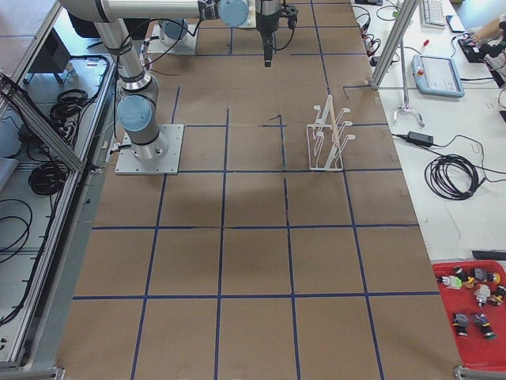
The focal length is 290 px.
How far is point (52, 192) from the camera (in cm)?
187.4
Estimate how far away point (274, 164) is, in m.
1.196
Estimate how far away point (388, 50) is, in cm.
123.4
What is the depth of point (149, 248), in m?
1.027
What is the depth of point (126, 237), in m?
1.049
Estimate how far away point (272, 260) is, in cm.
100.2
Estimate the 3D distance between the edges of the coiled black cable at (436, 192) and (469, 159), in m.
0.225
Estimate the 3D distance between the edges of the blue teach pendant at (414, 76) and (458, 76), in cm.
22.7
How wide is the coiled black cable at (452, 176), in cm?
20.3
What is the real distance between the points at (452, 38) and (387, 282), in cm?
158.3
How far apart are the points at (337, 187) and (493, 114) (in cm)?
94.3
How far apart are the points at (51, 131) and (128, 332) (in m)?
1.363
